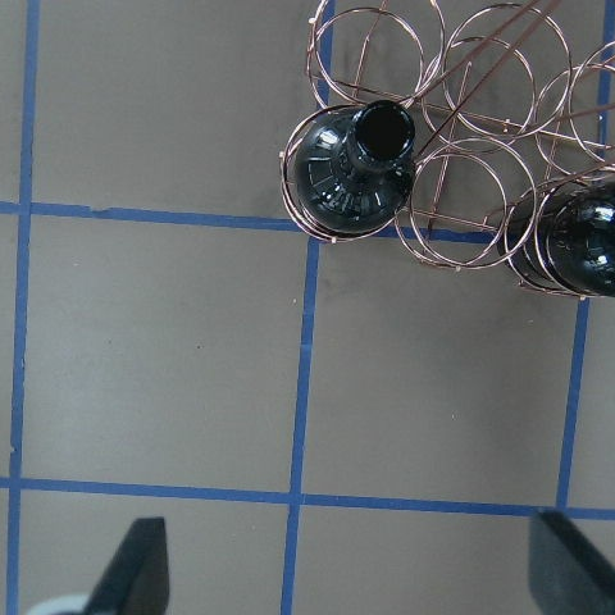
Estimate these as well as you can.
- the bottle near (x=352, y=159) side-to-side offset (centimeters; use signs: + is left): -1.1
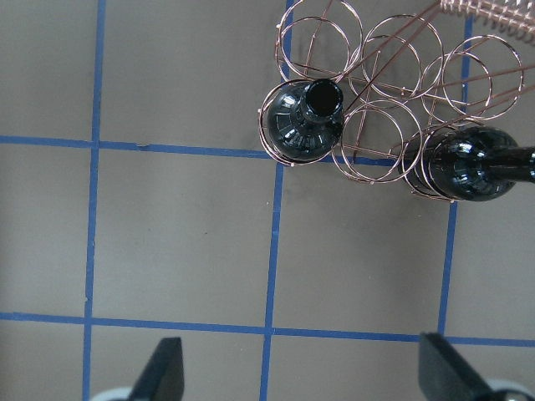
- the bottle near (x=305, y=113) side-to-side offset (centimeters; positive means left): -1.2
